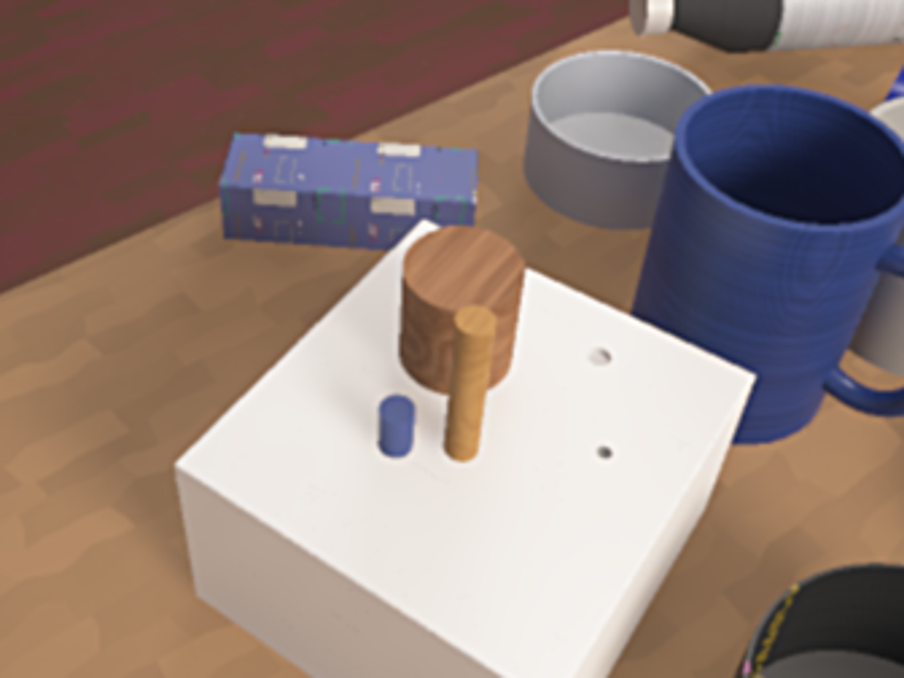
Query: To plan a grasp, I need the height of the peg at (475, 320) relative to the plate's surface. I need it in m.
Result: 0.055
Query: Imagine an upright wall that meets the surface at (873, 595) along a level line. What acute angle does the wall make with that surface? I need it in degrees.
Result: 1
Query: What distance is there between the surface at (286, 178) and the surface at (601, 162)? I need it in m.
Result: 0.137
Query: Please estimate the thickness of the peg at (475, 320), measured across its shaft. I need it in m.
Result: 0.011
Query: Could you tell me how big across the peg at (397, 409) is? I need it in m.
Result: 0.011
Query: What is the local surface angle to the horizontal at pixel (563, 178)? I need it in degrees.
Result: 90
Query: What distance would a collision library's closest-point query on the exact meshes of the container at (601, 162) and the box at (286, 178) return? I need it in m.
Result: 0.030
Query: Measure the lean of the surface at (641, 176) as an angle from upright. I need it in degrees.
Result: 0
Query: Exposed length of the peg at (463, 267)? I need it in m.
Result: 0.038
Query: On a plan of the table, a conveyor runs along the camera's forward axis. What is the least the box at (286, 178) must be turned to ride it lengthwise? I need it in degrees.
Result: 88
